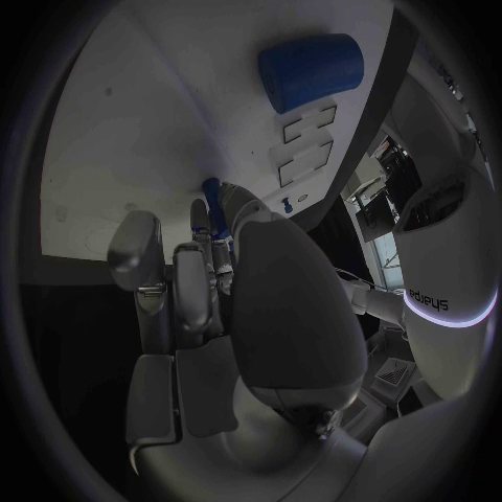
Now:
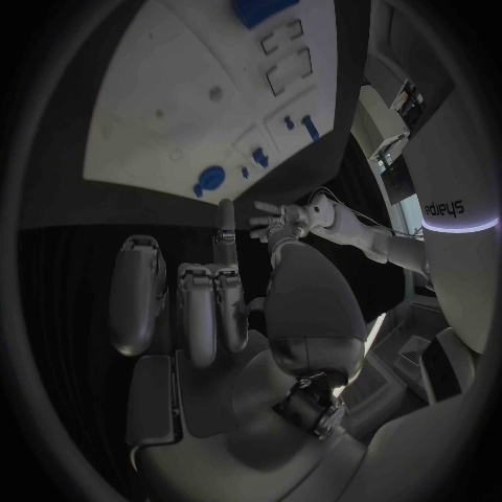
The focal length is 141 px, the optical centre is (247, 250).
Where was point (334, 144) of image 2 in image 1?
[321, 208]
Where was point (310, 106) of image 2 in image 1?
[309, 186]
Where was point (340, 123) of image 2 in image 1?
[331, 193]
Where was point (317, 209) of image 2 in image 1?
hidden
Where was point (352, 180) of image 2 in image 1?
[329, 223]
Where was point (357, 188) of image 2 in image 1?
[332, 232]
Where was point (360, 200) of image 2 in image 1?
[335, 243]
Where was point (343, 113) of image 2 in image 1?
[337, 185]
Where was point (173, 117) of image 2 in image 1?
[149, 208]
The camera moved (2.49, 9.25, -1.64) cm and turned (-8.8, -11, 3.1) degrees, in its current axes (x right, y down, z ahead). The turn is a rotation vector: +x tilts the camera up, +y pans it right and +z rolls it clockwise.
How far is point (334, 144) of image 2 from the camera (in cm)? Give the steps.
Match in image 1: (321, 208)
Lens distortion: too large to triangulate
Depth by eye ≈ 36.4 cm
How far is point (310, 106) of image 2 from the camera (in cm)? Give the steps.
Match in image 1: (309, 186)
Lens distortion: too large to triangulate
Depth by eye ≈ 20.2 cm
